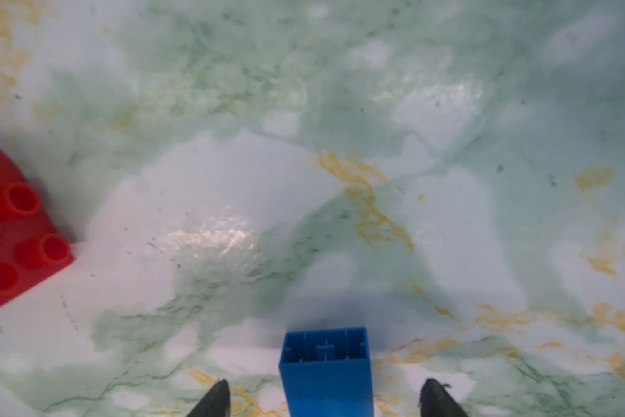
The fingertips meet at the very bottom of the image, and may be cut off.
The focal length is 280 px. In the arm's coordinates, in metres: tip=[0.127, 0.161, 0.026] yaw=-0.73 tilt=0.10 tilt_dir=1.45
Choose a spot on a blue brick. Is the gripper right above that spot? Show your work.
Blue brick: at (325, 363)
Spot straight below the gripper: (321, 386)
Gap right in the picture ≈ 0.001 m
Gap up in the picture ≈ 0.009 m
Picture right, in the arm's axes = (cos(yaw), sin(yaw)) = (cos(-0.73), sin(-0.73)) = (0.745, -0.667)
Picture up, in the arm's axes = (-sin(yaw), cos(yaw)) = (0.667, 0.745)
Move = gap right · picture right + gap up · picture up = 0.001 · (0.745, -0.667) + 0.009 · (0.667, 0.745) = (0.007, 0.006) m
Target = tip + move = (0.127, 0.161) + (0.007, 0.006) = (0.134, 0.167) m
Distance to move = √(0.007² + 0.006²) = 0.009 m
Lined up (within 0.02 m)? 0.009 < 0.02, so yes
